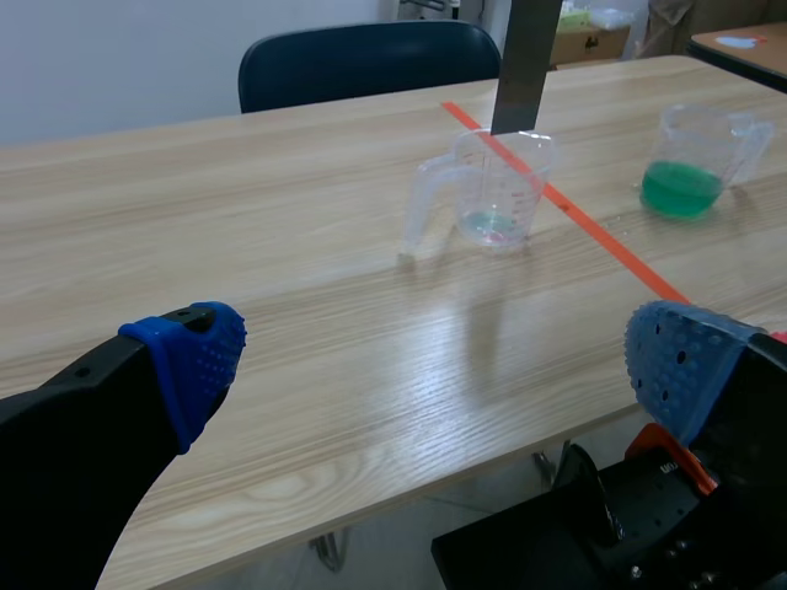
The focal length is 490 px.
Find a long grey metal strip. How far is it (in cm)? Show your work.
Position in the image: (534, 17)
Opposite edges: (501, 63), (548, 70)
Apparent size = sqrt((548 - 501)**2 + (70 - 63)**2) = 48 px
Actual size ~ 3.4 cm
Depth = focal length * actual size / apparent size = 490 * 3.4 / 48 = 34.7 cm
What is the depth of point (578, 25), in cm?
201.8
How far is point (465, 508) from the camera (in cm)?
101.0
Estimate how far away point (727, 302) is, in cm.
41.6
